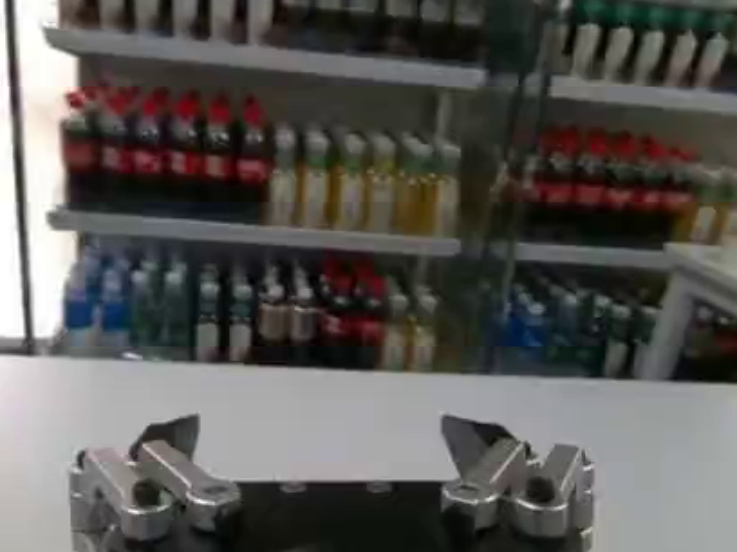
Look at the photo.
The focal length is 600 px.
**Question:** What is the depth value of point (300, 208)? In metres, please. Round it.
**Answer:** 1.29 metres.

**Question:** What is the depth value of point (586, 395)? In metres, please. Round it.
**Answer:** 0.60 metres.

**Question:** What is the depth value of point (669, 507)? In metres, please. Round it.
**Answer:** 0.45 metres.

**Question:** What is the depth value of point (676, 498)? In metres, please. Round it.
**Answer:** 0.46 metres.

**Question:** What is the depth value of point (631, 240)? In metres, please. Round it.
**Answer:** 1.47 metres.

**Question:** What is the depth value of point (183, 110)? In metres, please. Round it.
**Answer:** 1.21 metres.

